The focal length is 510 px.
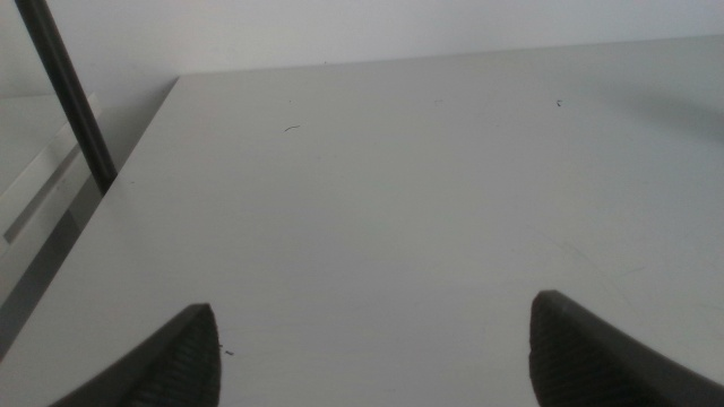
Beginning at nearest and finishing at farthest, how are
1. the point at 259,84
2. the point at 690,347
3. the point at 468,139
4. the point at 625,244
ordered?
the point at 690,347 → the point at 625,244 → the point at 468,139 → the point at 259,84

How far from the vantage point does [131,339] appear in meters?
0.29

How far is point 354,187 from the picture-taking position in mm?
408

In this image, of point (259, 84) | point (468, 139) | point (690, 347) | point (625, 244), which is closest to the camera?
point (690, 347)

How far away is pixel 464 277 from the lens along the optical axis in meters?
0.32

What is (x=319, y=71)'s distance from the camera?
618mm

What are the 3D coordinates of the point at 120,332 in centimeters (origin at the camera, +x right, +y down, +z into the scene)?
(-14.1, 7.6, 30.1)

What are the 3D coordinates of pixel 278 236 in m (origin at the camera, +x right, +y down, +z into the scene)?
(-0.059, 0.024, 0.365)

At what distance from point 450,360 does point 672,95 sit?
392mm

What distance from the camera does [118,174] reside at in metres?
0.45

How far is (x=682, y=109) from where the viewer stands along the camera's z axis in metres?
0.48

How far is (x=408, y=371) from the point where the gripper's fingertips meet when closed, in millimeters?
156

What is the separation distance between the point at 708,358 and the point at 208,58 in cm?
56.4

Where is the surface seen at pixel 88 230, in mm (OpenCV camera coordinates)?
(-205, 20, 388)

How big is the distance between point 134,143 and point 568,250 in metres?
0.56

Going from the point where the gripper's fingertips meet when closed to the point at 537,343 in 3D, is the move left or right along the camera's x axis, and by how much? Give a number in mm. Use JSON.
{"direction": "right", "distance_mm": 35}

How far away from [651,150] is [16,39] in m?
0.67

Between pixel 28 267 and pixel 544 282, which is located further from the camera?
pixel 28 267

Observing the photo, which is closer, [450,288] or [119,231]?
[450,288]

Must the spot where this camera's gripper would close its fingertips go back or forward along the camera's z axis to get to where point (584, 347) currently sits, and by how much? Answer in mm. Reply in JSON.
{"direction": "back", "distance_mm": 26}

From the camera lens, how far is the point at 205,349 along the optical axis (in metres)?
0.11

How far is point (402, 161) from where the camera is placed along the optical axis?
43.6 centimetres

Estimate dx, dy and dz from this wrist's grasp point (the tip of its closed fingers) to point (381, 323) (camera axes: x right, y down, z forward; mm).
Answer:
(8, 37, 172)

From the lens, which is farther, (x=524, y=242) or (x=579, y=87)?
(x=579, y=87)

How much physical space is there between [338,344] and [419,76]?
1.262ft

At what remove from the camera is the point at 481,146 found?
1.467ft

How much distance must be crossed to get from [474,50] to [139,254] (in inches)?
17.74
